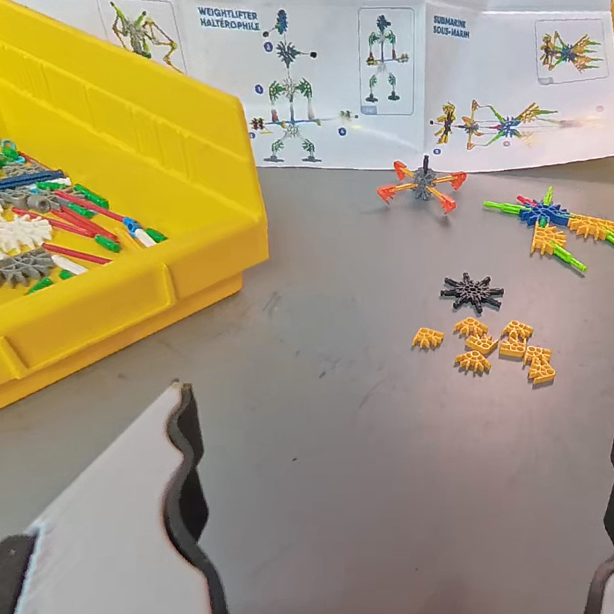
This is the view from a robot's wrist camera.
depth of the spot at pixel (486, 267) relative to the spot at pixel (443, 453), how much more The spot at pixel (486, 267) is 0.133m farther back.
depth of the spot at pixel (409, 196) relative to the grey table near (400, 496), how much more The spot at pixel (409, 196) is 0.238m farther back.
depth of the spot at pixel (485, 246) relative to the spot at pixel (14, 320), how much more The spot at pixel (485, 246) is 0.145m farther back.
